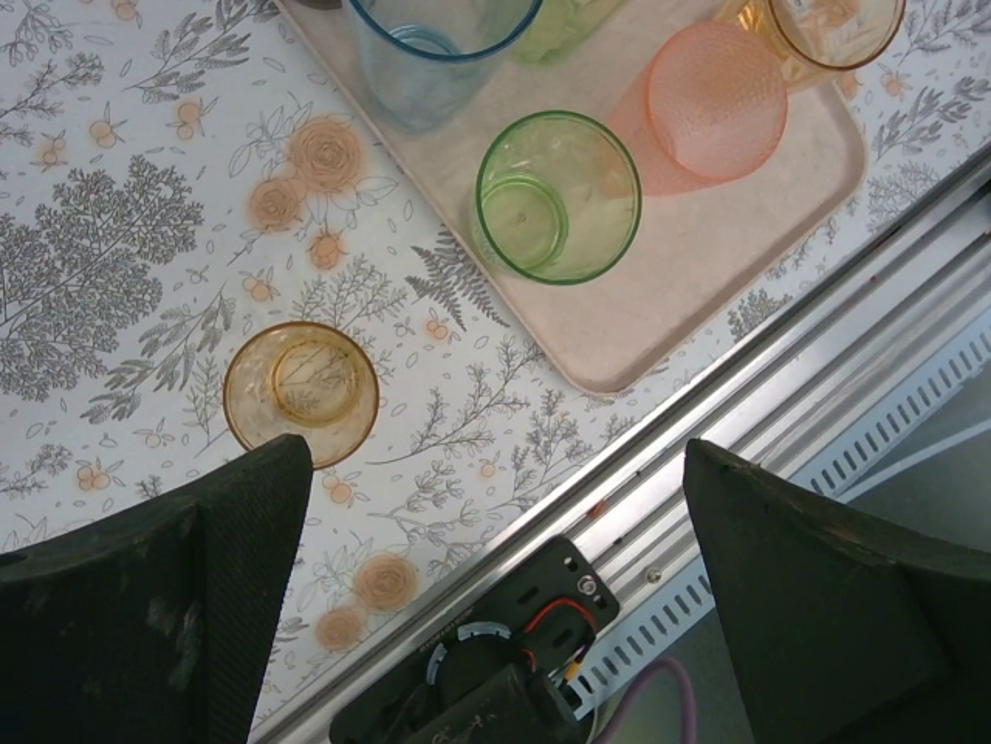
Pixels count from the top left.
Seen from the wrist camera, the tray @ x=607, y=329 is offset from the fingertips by 0.07 meters to the right.
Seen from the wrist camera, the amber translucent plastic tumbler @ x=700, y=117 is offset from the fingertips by 0.10 meters to the right.
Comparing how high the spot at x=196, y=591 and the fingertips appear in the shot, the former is lower.
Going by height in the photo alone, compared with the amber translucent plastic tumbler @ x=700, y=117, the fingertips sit lower.
